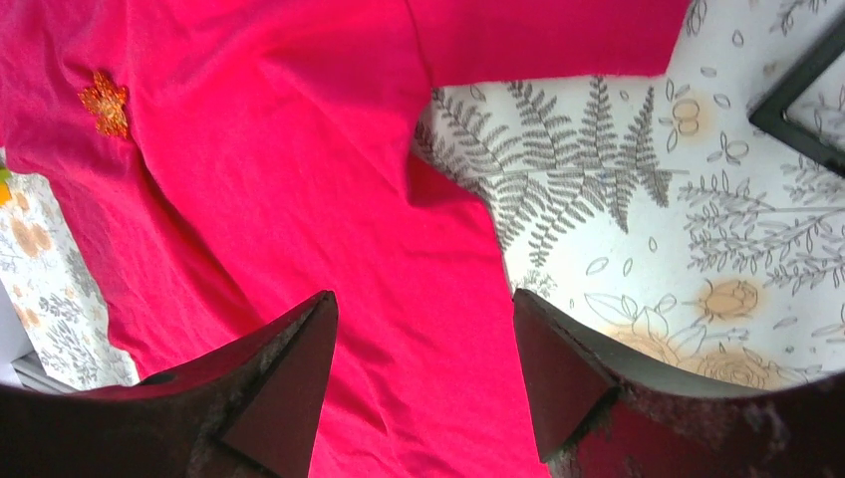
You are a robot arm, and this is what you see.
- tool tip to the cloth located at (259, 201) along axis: 12.0 centimetres
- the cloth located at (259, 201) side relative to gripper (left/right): left
